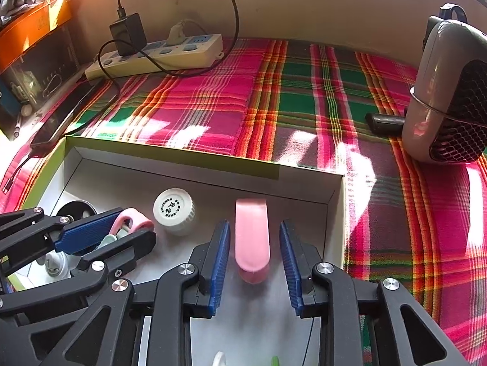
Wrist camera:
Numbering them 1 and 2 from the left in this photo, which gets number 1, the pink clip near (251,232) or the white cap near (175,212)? the white cap
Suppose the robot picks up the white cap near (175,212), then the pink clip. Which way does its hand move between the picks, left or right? right
